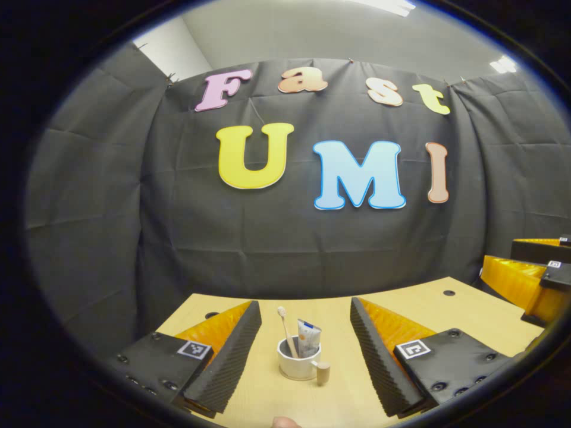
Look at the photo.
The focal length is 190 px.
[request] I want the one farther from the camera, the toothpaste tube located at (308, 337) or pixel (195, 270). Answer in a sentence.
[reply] Of the toothpaste tube located at (308, 337) and pixel (195, 270), the more remote from the camera is pixel (195, 270).
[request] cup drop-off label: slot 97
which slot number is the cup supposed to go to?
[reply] The cup goes to slot 97.
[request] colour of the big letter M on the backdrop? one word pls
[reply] Blue
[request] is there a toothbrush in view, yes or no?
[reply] Yes, there's a toothbrush.
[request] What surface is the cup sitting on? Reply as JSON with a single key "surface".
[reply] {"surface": "light wooden table"}
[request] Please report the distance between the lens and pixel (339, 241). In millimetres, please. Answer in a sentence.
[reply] In this image, the depth of pixel (339, 241) is roughly 810 mm.
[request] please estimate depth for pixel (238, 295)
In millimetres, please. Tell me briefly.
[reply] Looking through the camera, pixel (238, 295) is about 820 mm away.
